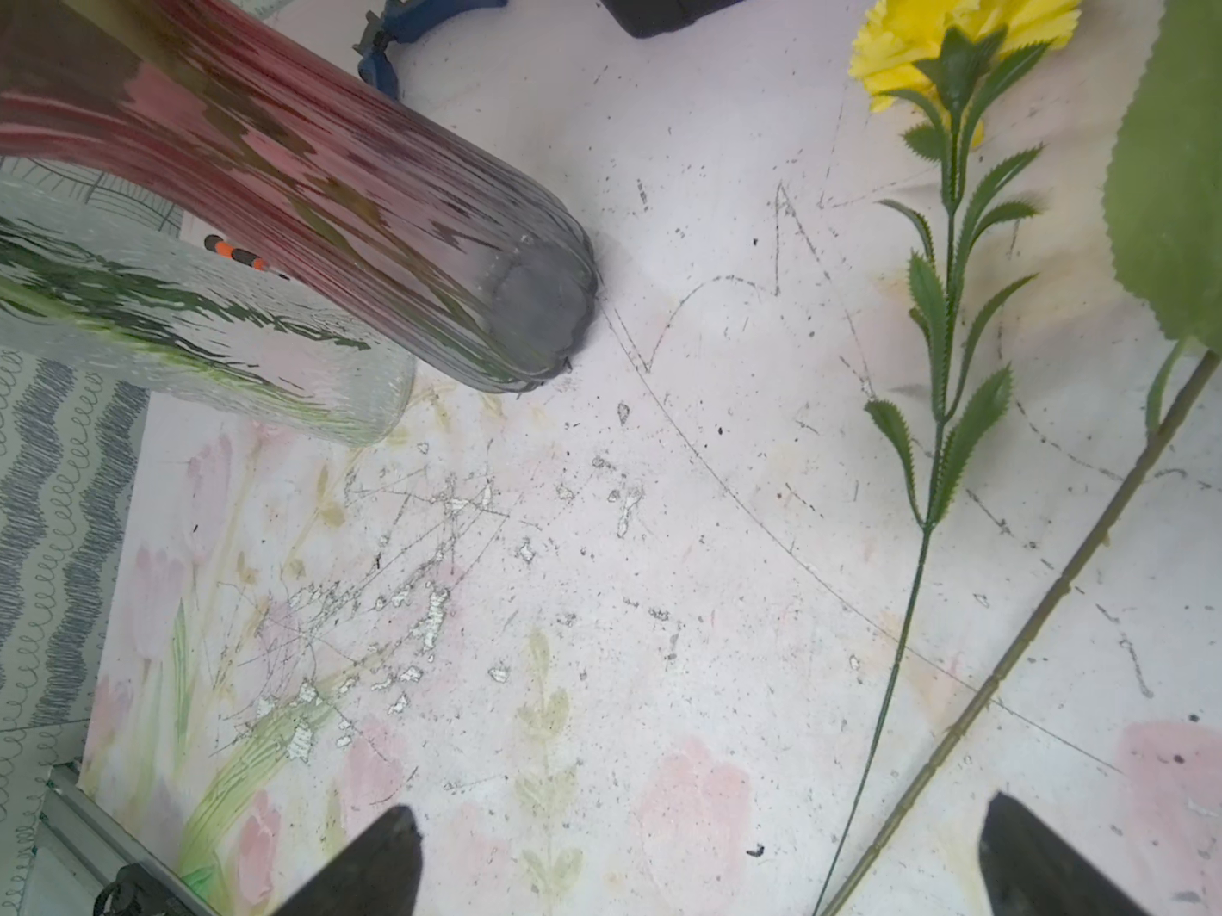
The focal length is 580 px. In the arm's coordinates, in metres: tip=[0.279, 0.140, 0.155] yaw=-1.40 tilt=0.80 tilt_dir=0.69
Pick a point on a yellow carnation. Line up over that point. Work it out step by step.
Yellow carnation: at (962, 35)
Where the gripper would land: (870, 725)
Gap right in the image ~ 0.053 m
Gap up in the image ~ 0.212 m
Image right, in the arm's axes = (cos(yaw), sin(yaw)) = (cos(-1.40), sin(-1.40)) = (0.170, -0.985)
Image up, in the arm's axes = (-sin(yaw), cos(yaw)) = (0.985, 0.170)
Move = gap right * image right + gap up * image up = 0.053 * (0.170, -0.985) + 0.212 * (0.985, 0.170) = (0.218, -0.016) m
Goal = tip + move = (0.279, 0.140) + (0.218, -0.016) = (0.497, 0.124) m
Length of the move = sqrt(0.218**2 + (-0.016)**2) = 0.219 m
Already lined up (within 0.02 m)? 0.219 >= 0.02, so no
